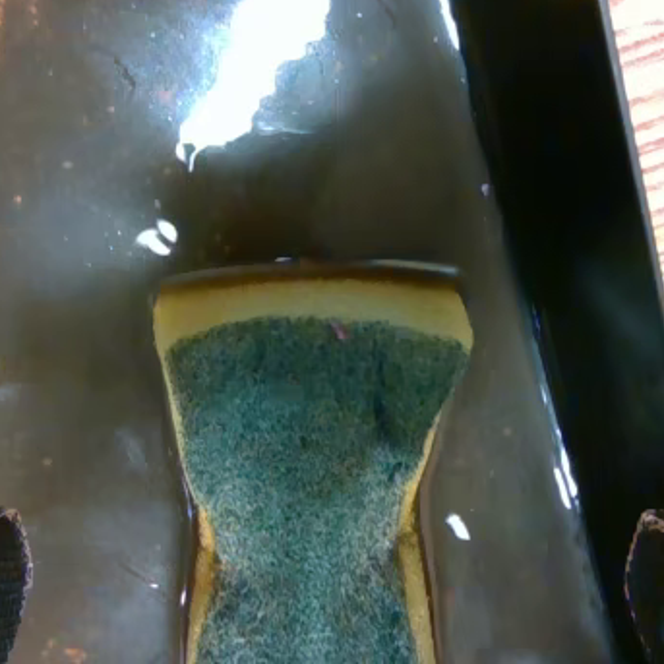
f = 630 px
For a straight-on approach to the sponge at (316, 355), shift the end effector 0.1 centimeters left and 2.5 centimeters up.
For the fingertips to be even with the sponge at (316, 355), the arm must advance 1.4 centimeters.
